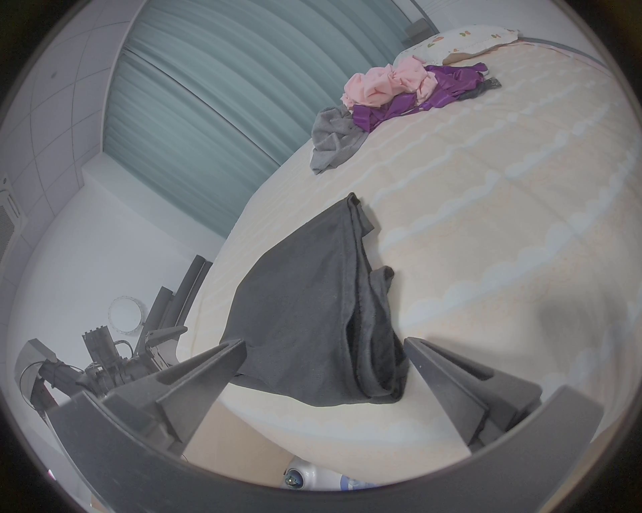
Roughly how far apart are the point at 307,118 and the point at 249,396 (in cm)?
171.4

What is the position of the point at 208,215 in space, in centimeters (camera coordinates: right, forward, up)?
(-157.5, 215.2, 57.8)

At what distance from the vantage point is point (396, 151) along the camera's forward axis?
238 millimetres

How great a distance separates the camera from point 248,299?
0.28 m

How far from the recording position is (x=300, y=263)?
0.739ft

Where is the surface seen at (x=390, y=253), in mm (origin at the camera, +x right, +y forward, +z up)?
(65, 156, 3)

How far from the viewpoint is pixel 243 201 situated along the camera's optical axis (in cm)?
194.8

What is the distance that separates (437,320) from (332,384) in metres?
0.09

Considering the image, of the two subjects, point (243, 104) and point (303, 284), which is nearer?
point (303, 284)

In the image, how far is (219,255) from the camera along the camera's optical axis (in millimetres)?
984

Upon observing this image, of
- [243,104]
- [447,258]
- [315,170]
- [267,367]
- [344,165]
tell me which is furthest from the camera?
[243,104]

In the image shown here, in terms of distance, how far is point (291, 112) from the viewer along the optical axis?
1191mm

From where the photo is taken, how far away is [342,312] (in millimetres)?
136

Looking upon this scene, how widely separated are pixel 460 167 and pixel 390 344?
18.6cm

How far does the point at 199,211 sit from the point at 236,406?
2610 mm

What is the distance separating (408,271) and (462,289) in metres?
0.05

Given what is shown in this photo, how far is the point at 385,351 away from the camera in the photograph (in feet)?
0.34

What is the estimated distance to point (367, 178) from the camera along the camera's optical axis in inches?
9.98

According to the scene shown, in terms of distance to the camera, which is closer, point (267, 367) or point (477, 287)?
point (477, 287)

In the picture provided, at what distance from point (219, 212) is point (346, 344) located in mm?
2510

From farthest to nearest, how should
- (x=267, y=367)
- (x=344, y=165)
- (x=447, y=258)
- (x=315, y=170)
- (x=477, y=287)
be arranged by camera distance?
(x=315, y=170) → (x=344, y=165) → (x=267, y=367) → (x=447, y=258) → (x=477, y=287)

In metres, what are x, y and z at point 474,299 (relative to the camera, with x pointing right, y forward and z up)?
(0.099, 0.087, -0.027)

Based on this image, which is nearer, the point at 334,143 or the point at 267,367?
the point at 267,367
